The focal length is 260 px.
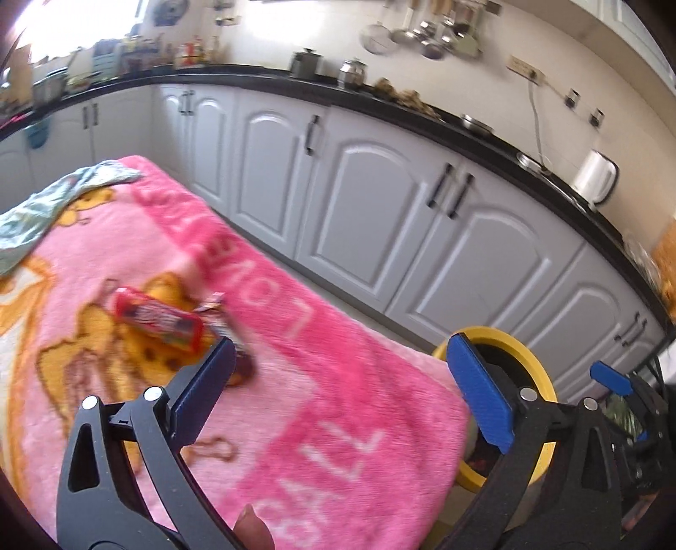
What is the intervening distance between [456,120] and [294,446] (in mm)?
1147

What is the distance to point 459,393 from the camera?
0.752ft

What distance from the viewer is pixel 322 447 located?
16.4cm

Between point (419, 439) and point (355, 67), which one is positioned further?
point (355, 67)

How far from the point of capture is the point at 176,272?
23.2cm

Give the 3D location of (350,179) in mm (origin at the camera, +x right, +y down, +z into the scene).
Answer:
(37, -259, 722)

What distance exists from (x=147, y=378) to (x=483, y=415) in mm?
229

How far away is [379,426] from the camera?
18.1 centimetres

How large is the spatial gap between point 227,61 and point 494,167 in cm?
183.7

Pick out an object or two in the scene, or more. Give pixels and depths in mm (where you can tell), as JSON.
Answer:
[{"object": "small silvery wrapper", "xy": [217, 315], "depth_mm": 218}, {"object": "pink blanket", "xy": [295, 380], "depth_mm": 203}, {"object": "red snack wrapper", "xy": [158, 317], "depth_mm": 175}, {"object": "pale blue-green cloth", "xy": [51, 202]}, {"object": "white kettle", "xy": [595, 177]}]

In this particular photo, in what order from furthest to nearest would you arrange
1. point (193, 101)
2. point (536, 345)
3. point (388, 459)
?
1. point (193, 101)
2. point (536, 345)
3. point (388, 459)

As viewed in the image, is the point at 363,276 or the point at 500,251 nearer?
the point at 500,251

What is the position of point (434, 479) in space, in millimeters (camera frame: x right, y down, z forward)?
(79, 173, 152)

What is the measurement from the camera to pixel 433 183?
609mm

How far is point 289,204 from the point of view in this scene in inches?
35.01

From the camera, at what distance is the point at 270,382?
19.5 centimetres

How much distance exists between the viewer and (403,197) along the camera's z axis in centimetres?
67.0

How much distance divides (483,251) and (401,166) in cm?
31.5
